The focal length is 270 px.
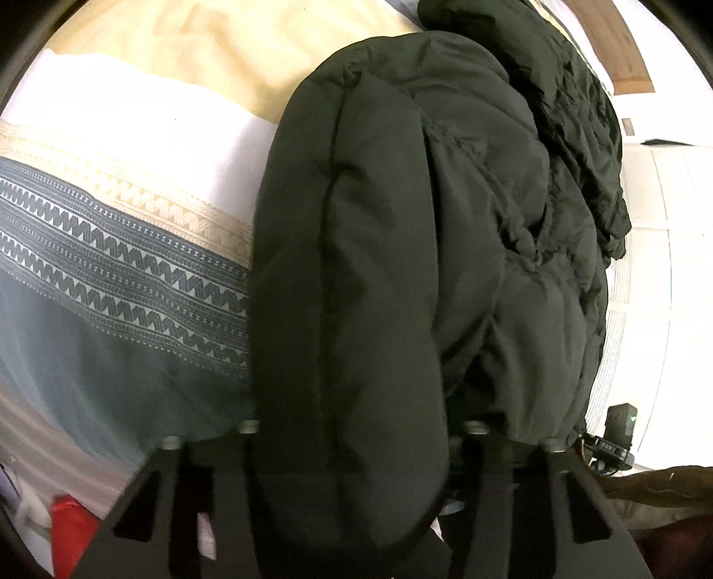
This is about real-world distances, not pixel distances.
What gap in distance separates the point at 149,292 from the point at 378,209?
0.341ft

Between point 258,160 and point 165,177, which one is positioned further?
point 258,160

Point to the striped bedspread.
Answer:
(133, 187)

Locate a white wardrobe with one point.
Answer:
(659, 249)

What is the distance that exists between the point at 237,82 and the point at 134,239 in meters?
0.09

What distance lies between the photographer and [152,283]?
0.10m

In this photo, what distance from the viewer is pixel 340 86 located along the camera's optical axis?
0.349 ft

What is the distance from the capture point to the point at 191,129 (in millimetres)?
91

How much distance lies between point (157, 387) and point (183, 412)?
0.059ft

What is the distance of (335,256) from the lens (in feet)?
0.31

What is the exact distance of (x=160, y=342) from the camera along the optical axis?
9.9 centimetres

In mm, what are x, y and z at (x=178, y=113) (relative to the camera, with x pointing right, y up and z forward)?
(-86, 89, 85)

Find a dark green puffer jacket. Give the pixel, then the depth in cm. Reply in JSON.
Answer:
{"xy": [401, 249], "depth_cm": 10.0}

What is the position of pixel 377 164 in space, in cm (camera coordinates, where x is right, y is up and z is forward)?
(0.6, 5.5, 10.0)

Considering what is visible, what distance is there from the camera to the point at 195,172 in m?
0.10

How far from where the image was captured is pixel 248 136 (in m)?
0.11

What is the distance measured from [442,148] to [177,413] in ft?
0.59

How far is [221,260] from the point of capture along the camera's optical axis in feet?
0.36
